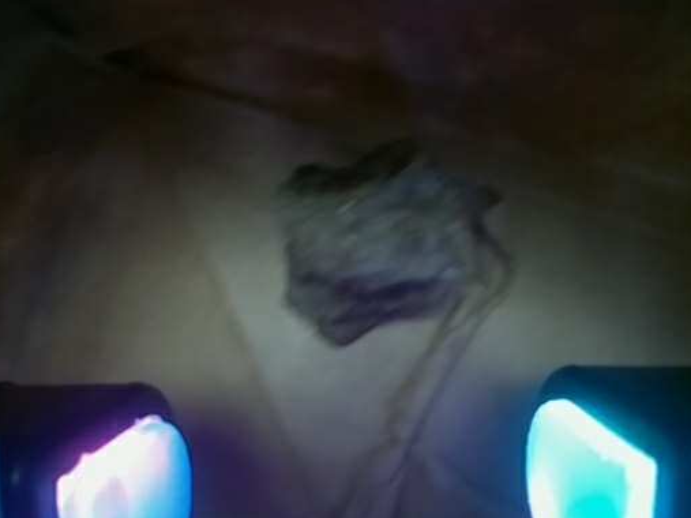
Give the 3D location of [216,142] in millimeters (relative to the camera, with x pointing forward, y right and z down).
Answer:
(96, -28, -25)

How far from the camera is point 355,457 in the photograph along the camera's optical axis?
0.087 meters

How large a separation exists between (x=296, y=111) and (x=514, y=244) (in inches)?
2.07

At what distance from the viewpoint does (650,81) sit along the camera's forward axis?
0.072 m

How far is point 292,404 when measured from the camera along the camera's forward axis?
0.292 feet

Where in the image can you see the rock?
(376,241)

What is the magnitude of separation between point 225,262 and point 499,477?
0.224 feet

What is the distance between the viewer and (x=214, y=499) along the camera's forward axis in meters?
0.088

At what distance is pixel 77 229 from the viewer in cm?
9.7

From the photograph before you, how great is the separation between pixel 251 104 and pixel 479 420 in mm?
80

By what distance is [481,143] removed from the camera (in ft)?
0.300

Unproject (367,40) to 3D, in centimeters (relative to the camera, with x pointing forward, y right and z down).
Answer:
(8.2, 0.4, -4.1)

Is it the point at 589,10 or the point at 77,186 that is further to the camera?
the point at 77,186

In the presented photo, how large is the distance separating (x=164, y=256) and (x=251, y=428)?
0.132 ft

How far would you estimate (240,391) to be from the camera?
9.0cm

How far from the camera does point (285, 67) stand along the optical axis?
3.65 inches

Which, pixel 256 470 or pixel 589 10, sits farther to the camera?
pixel 256 470
